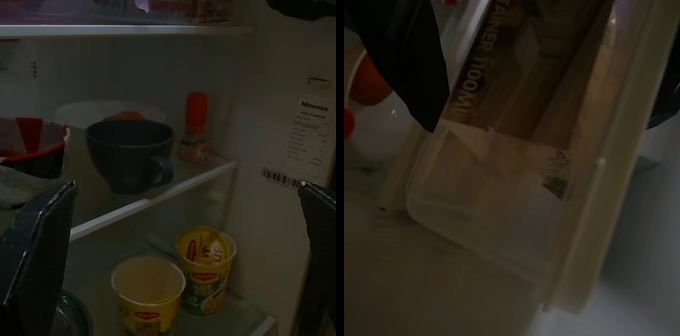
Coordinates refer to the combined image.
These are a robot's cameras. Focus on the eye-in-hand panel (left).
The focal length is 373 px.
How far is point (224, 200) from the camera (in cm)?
53.4
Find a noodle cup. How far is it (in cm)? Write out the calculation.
Pixel: (206, 264)
Endpoints: (203, 225), (213, 312)
Size in the image = √((213 - 203)² + (312 - 225)²) = 88 px
Real size ≈ 12.0 cm
Depth = focal length · real size / size in the image = 373 · 12.0 / 88 = 50.9 cm
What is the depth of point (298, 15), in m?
0.341
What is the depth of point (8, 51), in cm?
53.3
